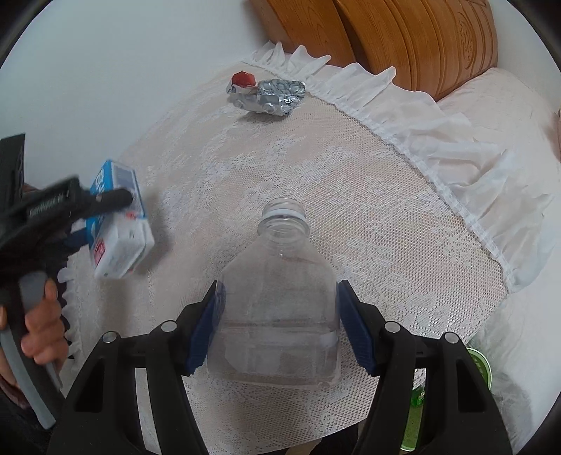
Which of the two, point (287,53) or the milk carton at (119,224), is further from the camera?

My answer is point (287,53).

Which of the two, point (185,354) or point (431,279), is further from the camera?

My answer is point (431,279).

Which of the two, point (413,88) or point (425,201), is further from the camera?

My answer is point (413,88).

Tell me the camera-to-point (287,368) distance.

Roughly 0.083 m from the viewpoint.

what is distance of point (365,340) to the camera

Somewhere near 0.069 m.

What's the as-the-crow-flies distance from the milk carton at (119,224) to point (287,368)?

Straight line: 0.154 m.

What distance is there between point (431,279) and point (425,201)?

That's roughly 0.062 m.

